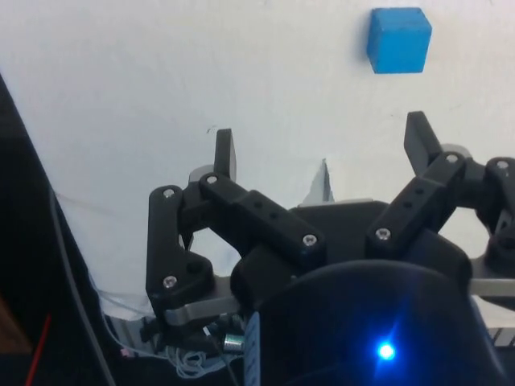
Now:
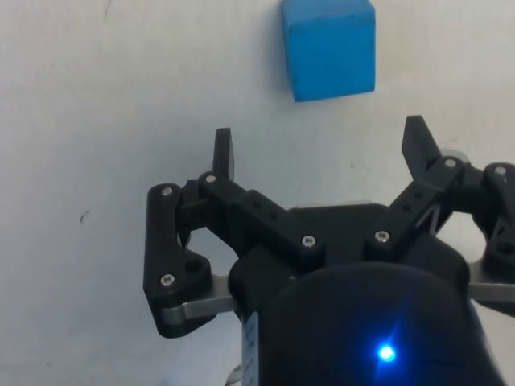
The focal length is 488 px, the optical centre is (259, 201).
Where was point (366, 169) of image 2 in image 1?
[400, 119]
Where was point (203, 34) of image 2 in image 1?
[321, 23]
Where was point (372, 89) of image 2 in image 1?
[421, 71]
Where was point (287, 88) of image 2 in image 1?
[363, 61]
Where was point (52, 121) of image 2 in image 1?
[211, 64]
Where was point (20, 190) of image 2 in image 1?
[175, 106]
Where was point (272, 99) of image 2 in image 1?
[352, 67]
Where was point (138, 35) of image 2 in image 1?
[281, 18]
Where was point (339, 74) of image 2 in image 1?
[404, 61]
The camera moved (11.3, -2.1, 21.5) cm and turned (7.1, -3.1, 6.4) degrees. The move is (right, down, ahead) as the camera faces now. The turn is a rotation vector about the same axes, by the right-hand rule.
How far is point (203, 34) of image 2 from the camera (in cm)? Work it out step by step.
Same point in image 1: (321, 23)
Lens distortion: small
Without the rotation = (321, 23) rotated by (-7.1, 3.1, -6.4) degrees = (329, 81)
Shift in x = 329 − 203 = 126 px
Pixels from centre = 329 − 259 = 70 px
Depth = (focal length × move right − pixels from centre × move ahead) / shift = (488 × 11.3 − 70 × 21.5) / 126 = (5514.4 − 1505) / 126 = 4009.4 / 126 = 31.8 cm
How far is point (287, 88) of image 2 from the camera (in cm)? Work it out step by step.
Same point in image 1: (363, 61)
Lens distortion: small
Without the rotation = (363, 61) rotated by (-7.1, 3.1, -6.4) degrees = (375, 111)
Shift in x = 375 − 287 = 88 px
Pixels from centre = 375 − 259 = 116 px
Depth = (focal length × move right − pixels from centre × move ahead) / shift = (488 × 11.3 − 116 × 21.5) / 88 = (5514.4 − 2494) / 88 = 3020.4 / 88 = 34.3 cm
